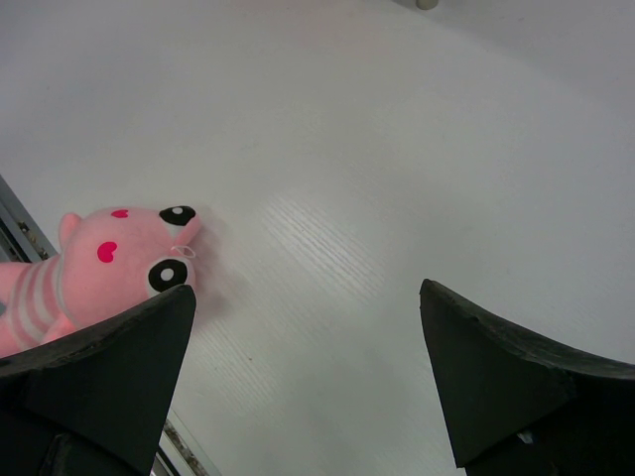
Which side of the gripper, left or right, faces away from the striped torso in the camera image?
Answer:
right
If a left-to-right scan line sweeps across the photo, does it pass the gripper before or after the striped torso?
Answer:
after
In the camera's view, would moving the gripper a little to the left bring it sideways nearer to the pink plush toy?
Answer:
yes
